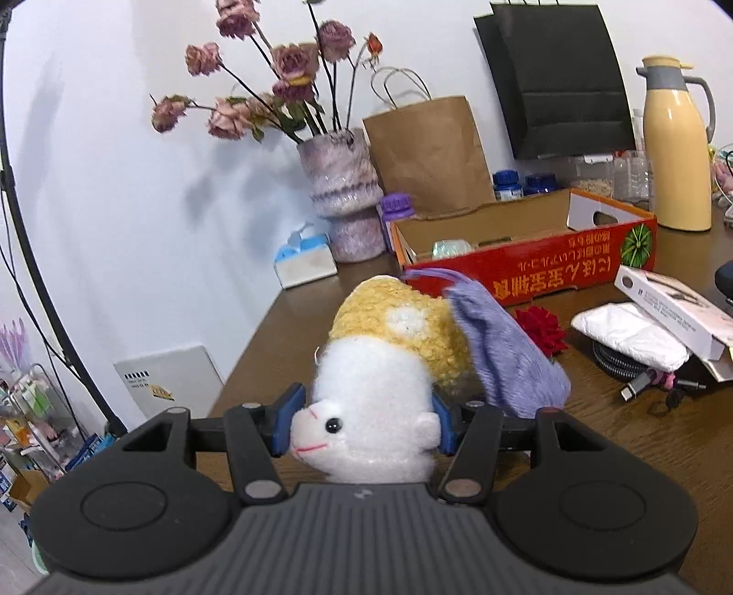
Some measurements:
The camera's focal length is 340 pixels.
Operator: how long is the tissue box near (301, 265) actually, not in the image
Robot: 10.0cm.
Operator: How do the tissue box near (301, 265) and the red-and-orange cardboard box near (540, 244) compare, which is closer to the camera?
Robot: The red-and-orange cardboard box.
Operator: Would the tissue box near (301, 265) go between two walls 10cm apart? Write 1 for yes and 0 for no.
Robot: 1
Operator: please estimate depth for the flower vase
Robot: 55.2cm.
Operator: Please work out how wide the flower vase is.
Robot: 12.0cm.
